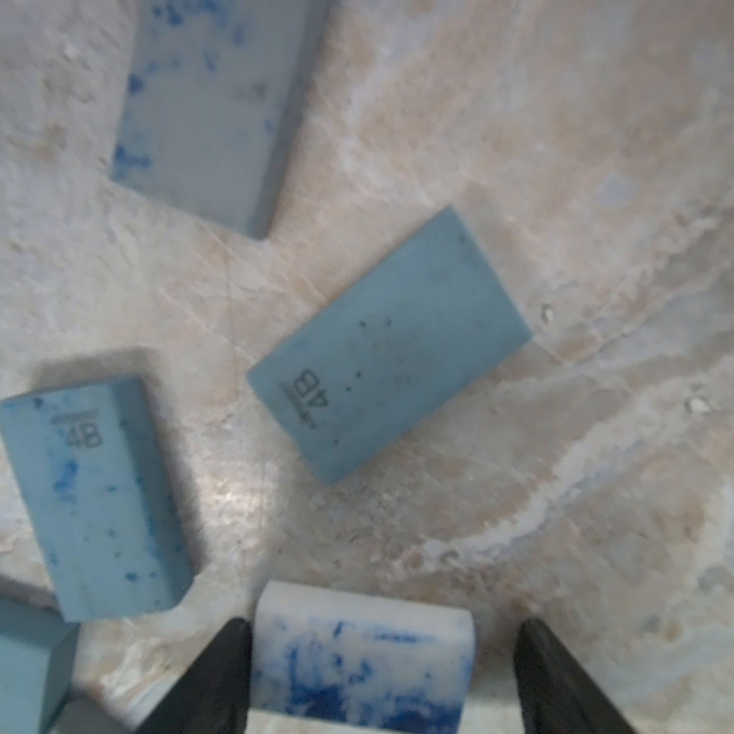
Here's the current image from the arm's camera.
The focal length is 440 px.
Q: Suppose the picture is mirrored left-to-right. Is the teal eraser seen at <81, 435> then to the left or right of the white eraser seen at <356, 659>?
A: right
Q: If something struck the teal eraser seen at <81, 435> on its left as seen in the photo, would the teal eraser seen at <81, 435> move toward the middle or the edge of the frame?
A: the middle
